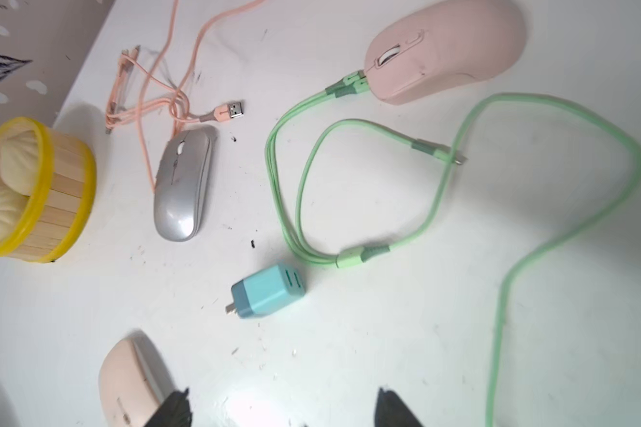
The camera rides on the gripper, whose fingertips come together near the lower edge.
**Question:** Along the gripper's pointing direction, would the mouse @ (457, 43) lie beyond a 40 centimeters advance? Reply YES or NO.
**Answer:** NO

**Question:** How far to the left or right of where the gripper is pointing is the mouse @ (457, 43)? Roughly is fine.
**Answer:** 5 inches right

